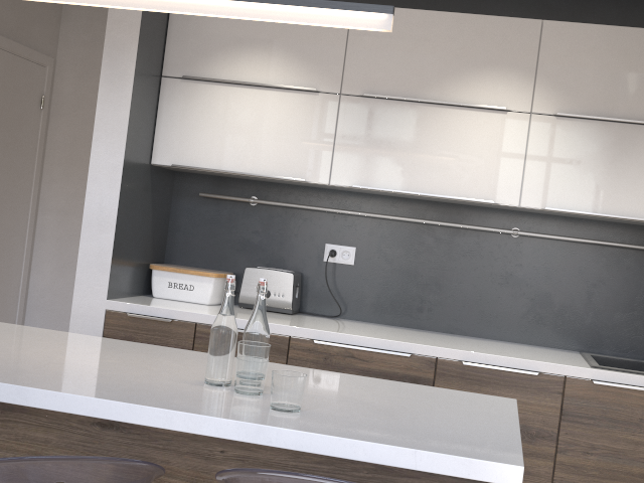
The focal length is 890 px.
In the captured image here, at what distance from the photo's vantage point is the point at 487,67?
12.3 ft

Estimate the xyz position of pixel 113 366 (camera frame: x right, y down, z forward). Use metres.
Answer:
(-0.52, 0.31, 2.24)

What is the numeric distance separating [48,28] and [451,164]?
3.11 metres

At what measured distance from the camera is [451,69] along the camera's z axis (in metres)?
3.79

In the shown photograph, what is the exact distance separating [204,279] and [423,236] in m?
1.02

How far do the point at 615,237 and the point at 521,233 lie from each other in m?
0.42

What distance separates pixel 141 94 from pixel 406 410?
225 cm

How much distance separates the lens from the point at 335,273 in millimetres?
4204

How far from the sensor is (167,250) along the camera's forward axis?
437 cm

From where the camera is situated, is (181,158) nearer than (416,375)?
No

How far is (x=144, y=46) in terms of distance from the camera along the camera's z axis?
3837 millimetres

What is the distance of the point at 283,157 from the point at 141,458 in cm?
208

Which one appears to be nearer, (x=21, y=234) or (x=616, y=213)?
(x=616, y=213)

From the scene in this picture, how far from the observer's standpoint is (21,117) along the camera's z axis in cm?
549

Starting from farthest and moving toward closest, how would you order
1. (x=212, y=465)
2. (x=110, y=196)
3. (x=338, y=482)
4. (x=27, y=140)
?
1. (x=27, y=140)
2. (x=110, y=196)
3. (x=212, y=465)
4. (x=338, y=482)

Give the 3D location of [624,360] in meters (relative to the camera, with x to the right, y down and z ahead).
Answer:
(1.31, 0.52, 3.81)

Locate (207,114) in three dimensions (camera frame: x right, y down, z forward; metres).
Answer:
(-0.51, -0.57, 4.00)

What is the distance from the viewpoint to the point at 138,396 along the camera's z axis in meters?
1.92

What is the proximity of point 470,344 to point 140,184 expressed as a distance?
160 centimetres

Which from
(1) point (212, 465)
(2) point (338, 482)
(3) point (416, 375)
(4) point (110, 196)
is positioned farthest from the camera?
(4) point (110, 196)

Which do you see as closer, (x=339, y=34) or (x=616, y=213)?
(x=616, y=213)

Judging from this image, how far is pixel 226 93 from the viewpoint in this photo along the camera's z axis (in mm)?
3986

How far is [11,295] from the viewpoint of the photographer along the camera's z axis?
5632mm
